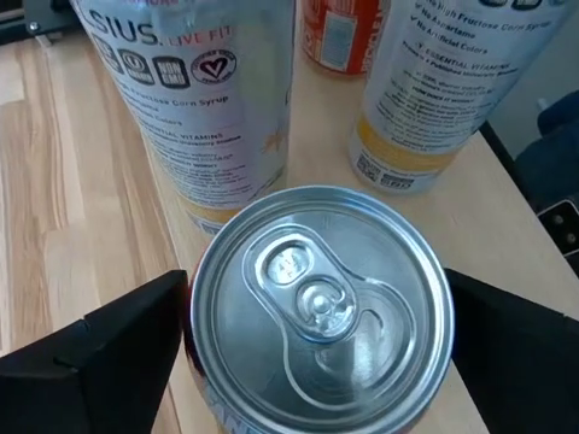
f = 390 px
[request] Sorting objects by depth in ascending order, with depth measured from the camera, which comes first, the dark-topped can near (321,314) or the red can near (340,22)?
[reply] the dark-topped can
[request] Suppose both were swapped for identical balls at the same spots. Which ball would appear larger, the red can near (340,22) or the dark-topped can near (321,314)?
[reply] the dark-topped can
